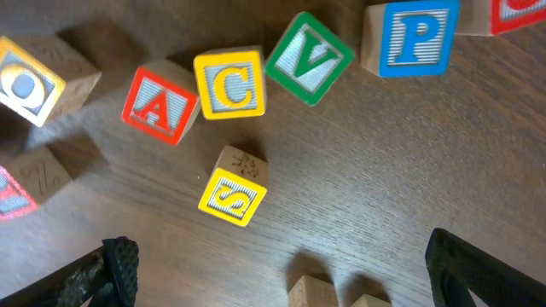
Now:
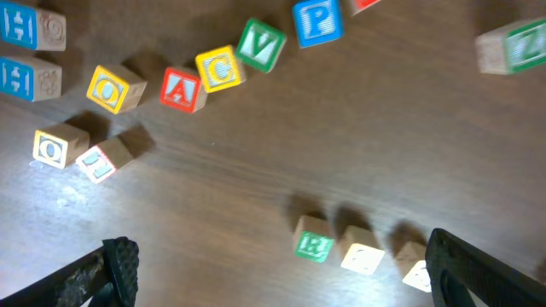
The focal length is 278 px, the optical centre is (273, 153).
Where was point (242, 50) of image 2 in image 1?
[279, 62]
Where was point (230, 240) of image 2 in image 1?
[204, 291]
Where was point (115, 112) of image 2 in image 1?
[39, 119]
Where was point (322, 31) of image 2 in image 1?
[419, 58]
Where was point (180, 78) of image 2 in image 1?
[161, 89]
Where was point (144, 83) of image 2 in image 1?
[96, 76]
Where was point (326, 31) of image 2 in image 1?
[425, 58]
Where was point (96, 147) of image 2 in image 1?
[3, 170]
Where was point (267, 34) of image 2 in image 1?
[328, 44]
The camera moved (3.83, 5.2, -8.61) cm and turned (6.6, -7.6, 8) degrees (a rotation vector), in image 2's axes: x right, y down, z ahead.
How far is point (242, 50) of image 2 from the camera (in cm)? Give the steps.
Same point in image 1: (279, 62)
Lens distortion: small
Without the rotation = (279, 62) rotated by (-6.6, 7.6, -8) degrees = (305, 93)
Parallax in x = 305 - 242 = 63 px
Pixels from centre = 305 - 273 = 32 px
Depth = (focal length * move right - pixels from centre * move ahead) / parallax = (278 * 3.83 - 32 * (-8.61)) / 63 = (1064.74 - (-275.52)) / 63 = 1340.26 / 63 = 21.3 cm
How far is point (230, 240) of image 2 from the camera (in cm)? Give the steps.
Same point in image 1: (204, 291)
Lens distortion: small
Without the rotation = (204, 291) rotated by (-6.6, 7.6, -8) degrees = (262, 336)
Parallax in y = 336 - 240 = 96 px
Pixels from centre = 336 - 153 = 183 px
Depth = (focal length * move down - pixels from centre * move ahead) / parallax = (278 * 5.2 - 183 * (-8.61)) / 96 = (1445.6 - (-1575.63)) / 96 = 3021.23 / 96 = 31.5 cm
